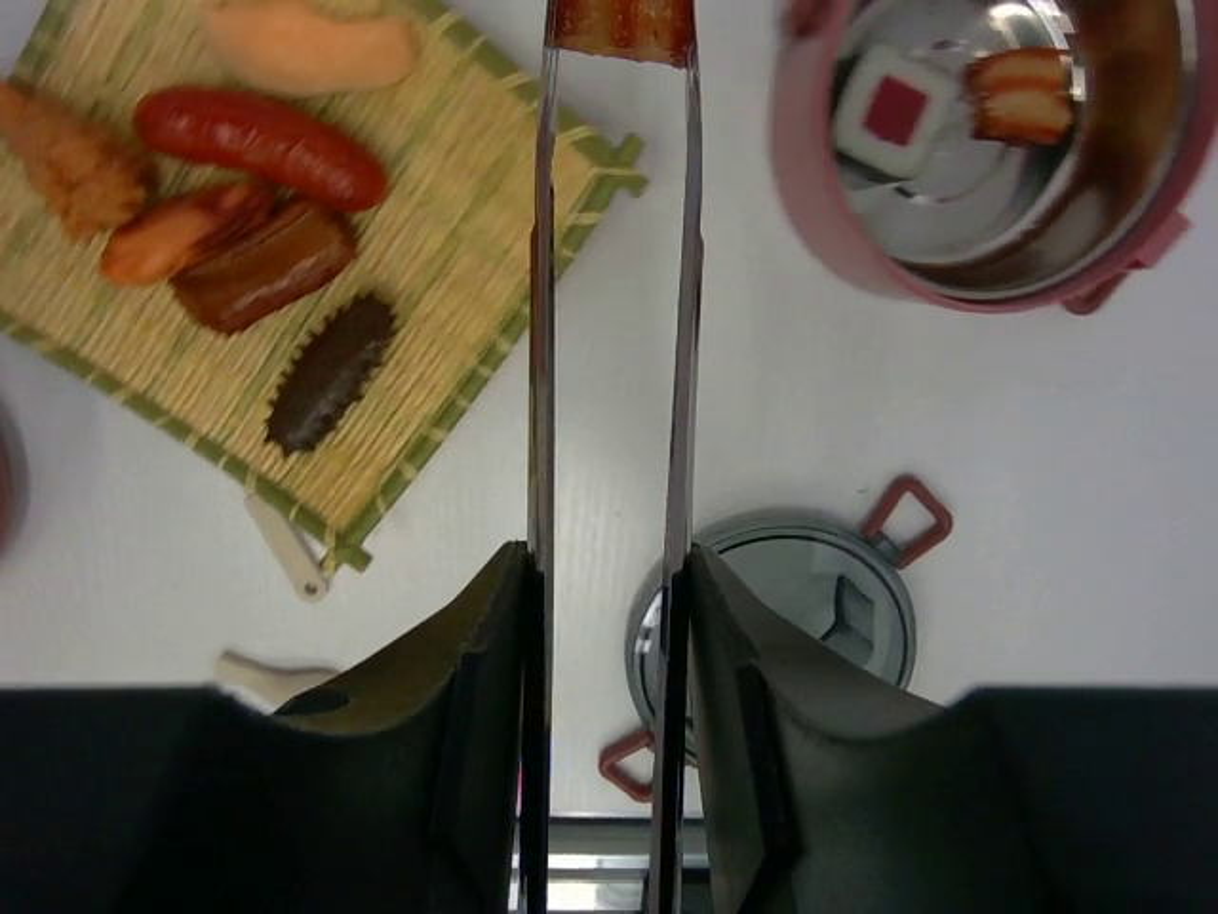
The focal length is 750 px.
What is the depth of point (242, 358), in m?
0.317
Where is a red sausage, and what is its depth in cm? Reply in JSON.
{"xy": [257, 143], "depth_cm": 27.1}
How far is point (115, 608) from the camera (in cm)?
35.2
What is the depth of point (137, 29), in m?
0.280
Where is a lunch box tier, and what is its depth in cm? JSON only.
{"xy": [1123, 115], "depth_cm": 28.7}
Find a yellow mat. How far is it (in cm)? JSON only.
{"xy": [429, 286], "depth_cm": 31.3}
